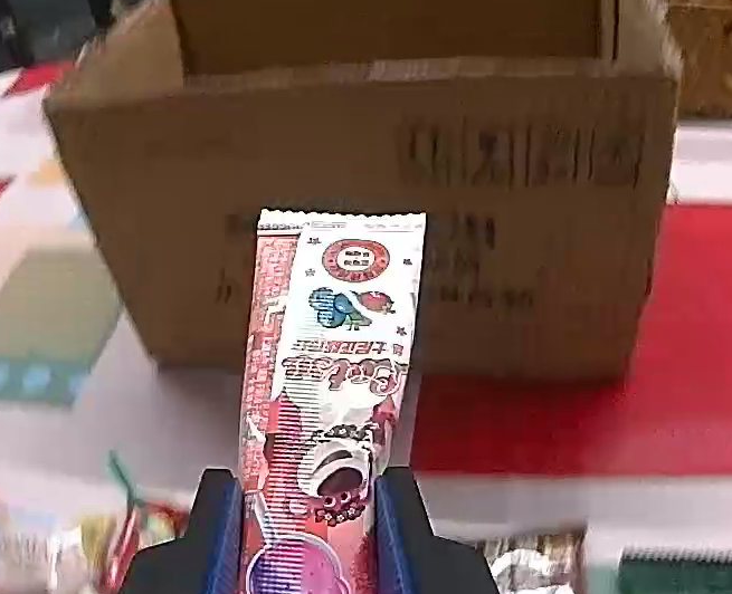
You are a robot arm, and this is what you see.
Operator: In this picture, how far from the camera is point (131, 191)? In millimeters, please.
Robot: 254 millimeters
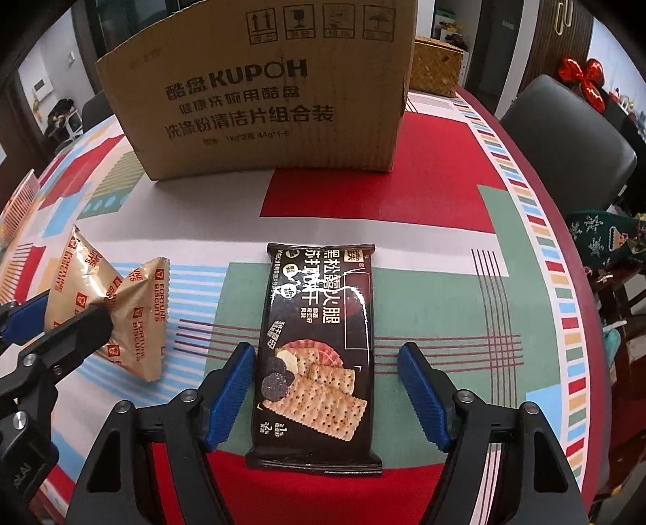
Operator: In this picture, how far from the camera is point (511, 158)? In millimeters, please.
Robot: 214 millimeters
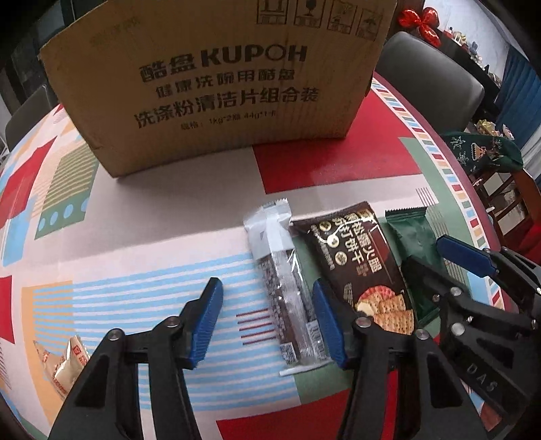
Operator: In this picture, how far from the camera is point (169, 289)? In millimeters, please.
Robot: 120 millimeters
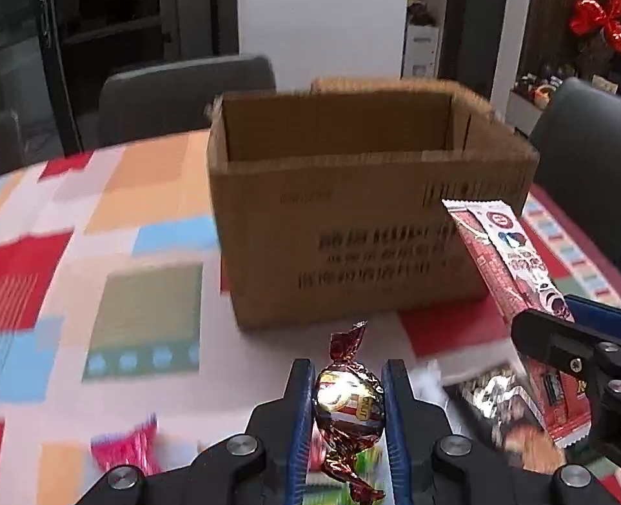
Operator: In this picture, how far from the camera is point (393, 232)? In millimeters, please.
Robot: 271 millimeters
